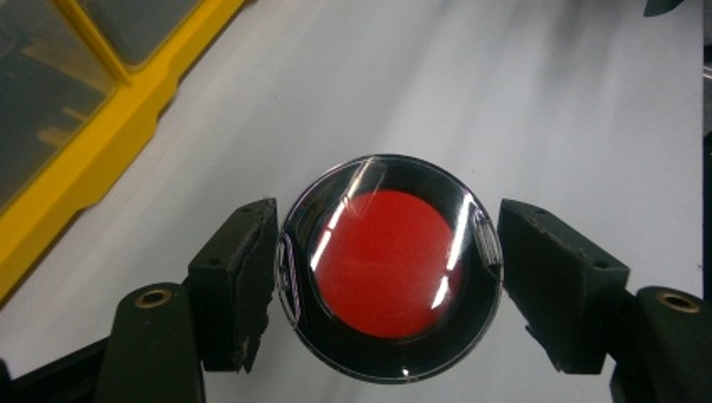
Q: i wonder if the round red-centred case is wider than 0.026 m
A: yes
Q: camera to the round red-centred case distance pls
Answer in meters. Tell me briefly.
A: The depth is 0.085 m.
